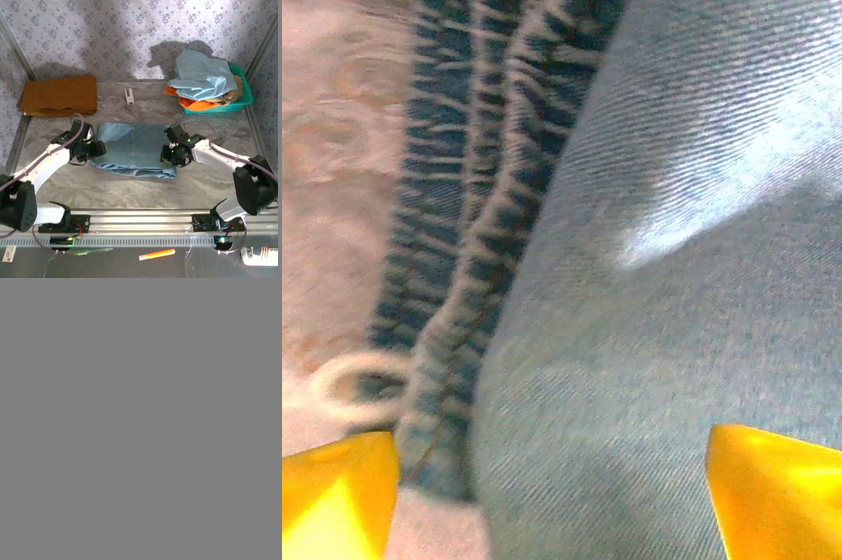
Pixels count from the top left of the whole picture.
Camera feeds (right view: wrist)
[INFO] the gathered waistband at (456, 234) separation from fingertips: 0.07 metres
